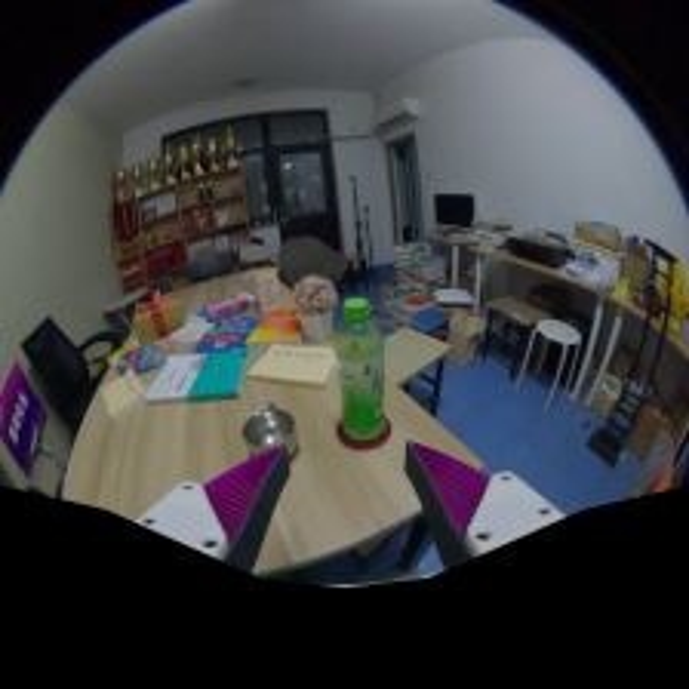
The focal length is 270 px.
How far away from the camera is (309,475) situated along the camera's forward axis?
0.343 meters

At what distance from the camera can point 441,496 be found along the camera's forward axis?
0.090m

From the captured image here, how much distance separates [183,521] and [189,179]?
3376 mm

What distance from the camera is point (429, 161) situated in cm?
237.9

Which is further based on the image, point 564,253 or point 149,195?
point 149,195

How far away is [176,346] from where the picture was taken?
70.8 centimetres

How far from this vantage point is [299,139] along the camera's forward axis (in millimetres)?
2751

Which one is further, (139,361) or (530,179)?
(530,179)

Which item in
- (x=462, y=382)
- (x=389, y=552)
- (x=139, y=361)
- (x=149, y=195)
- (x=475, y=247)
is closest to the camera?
(x=139, y=361)

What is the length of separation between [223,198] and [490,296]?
3.070 meters

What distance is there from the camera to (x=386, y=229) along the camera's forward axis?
3.849 m

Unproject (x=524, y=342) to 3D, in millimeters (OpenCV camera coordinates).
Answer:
(1260, 0, 1597)

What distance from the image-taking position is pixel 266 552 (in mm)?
232

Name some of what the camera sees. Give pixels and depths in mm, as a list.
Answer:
- flat sheet (293, 364): 589 mm
- red coaster (364, 444): 383 mm
- stool (558, 330): 1198 mm
- small metal cup (269, 435): 369 mm
- wooden table (186, 447): 390 mm
- green bottle (361, 367): 322 mm

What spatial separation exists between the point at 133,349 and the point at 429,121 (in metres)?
3.227

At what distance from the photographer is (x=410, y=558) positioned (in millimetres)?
475

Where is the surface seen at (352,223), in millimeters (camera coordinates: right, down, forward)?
(85, -1721, 3593)

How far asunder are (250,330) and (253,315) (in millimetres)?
139
